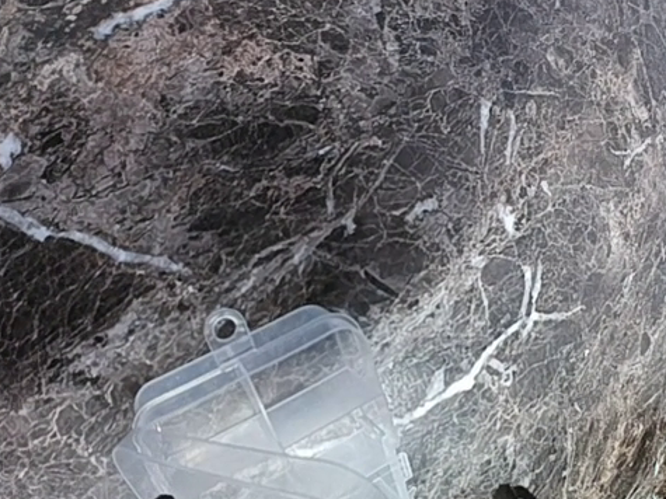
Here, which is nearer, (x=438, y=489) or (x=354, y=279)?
(x=354, y=279)

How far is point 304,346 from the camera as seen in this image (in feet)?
0.502

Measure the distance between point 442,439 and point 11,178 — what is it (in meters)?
0.180

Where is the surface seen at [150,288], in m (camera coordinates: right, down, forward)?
(-0.051, 0.011, 0.129)

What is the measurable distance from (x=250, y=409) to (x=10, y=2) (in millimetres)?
144

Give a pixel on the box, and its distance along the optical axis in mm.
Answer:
(281, 446), 150 mm

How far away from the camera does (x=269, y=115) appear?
0.469ft

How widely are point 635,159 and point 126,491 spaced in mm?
306

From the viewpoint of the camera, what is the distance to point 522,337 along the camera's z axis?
0.203m

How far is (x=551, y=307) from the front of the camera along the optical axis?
21.3cm

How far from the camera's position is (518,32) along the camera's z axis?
194mm

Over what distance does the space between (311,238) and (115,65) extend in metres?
0.080

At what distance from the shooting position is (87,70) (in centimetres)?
11.6

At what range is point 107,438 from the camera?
124mm

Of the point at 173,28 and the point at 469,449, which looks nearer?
the point at 173,28

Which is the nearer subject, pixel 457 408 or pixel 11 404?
pixel 11 404

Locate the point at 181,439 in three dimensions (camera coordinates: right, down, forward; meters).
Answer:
(-0.046, 0.058, 0.134)

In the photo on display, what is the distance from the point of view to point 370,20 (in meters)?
0.158
